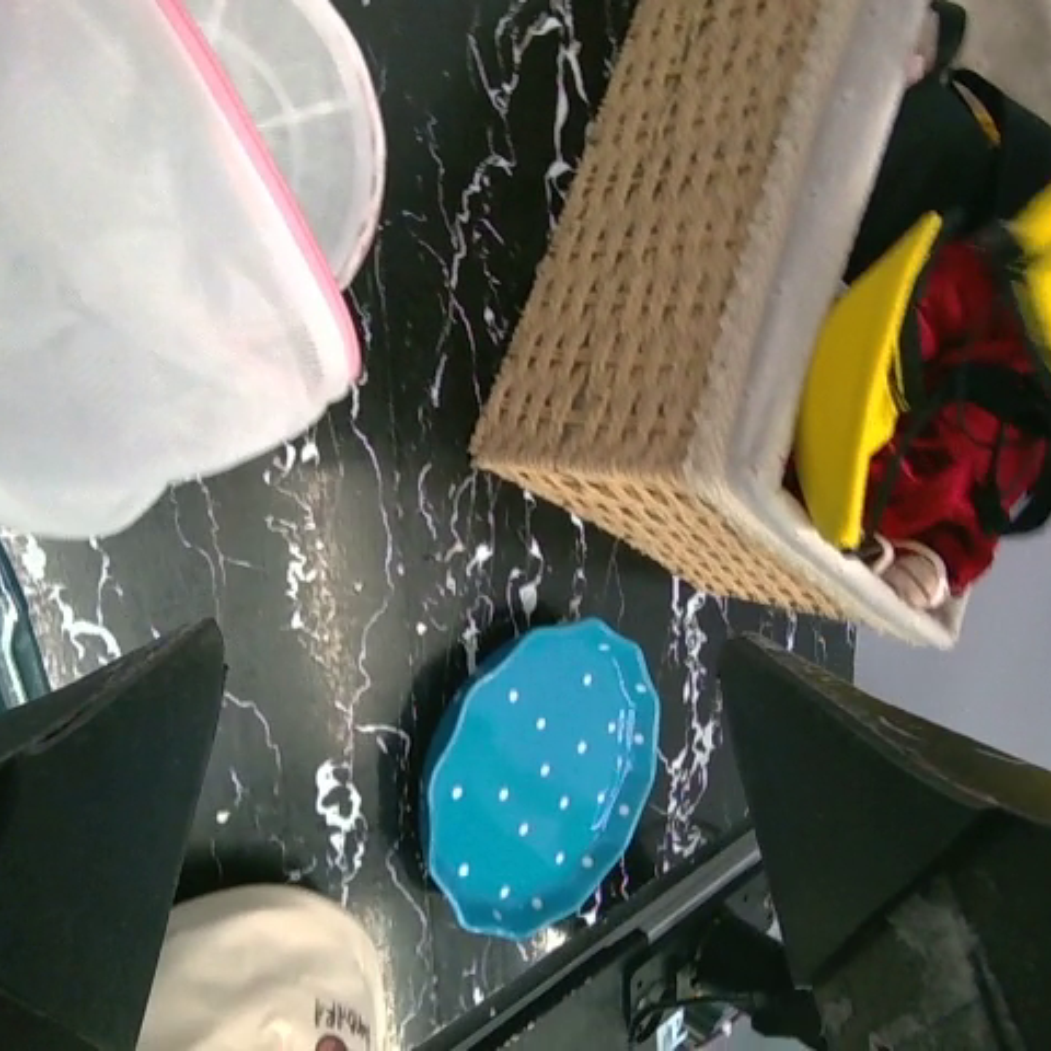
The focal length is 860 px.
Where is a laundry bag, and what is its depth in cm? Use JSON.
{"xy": [62, 305], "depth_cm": 23.5}
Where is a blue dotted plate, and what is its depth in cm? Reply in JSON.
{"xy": [544, 756], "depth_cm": 52.9}
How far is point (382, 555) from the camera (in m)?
0.439
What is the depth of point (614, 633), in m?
0.531
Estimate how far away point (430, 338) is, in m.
0.441
